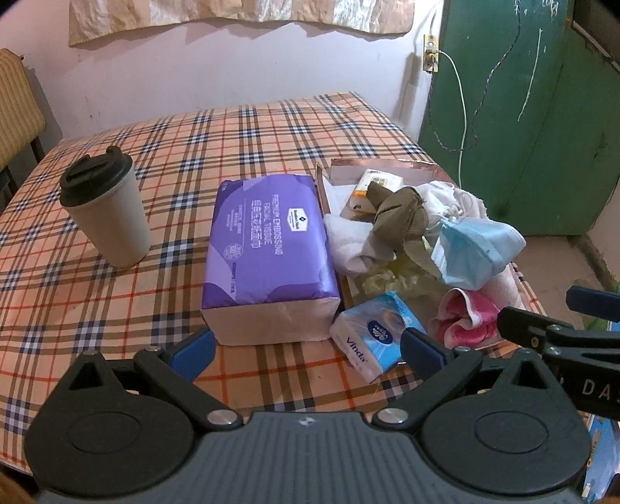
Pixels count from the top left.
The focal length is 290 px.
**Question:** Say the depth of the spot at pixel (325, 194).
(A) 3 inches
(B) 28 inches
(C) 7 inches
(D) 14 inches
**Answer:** D

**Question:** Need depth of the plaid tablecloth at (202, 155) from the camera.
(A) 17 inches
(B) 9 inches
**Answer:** A

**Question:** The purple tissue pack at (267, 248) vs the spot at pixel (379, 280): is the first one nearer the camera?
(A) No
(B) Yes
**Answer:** B

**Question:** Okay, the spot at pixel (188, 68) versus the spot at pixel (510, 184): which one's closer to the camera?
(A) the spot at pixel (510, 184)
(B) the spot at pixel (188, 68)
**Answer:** A

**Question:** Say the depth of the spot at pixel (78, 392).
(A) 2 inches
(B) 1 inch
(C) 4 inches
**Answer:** A

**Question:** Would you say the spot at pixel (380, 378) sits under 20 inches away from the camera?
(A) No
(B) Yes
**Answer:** B

